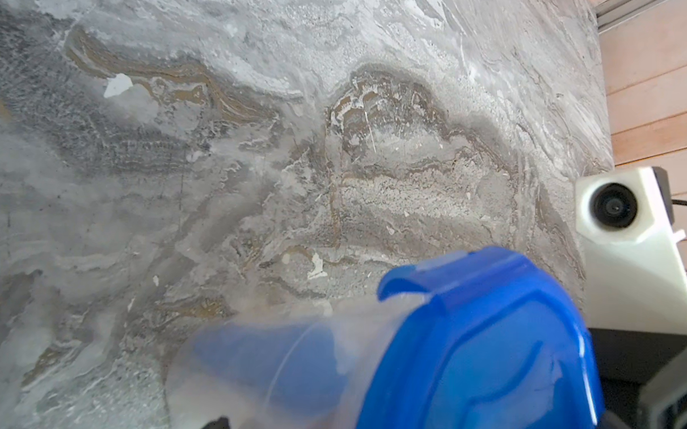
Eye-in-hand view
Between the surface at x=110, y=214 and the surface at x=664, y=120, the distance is 0.699 metres.
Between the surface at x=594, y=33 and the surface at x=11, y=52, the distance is 0.658 metres.
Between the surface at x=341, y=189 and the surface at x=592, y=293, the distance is 0.144 metres.
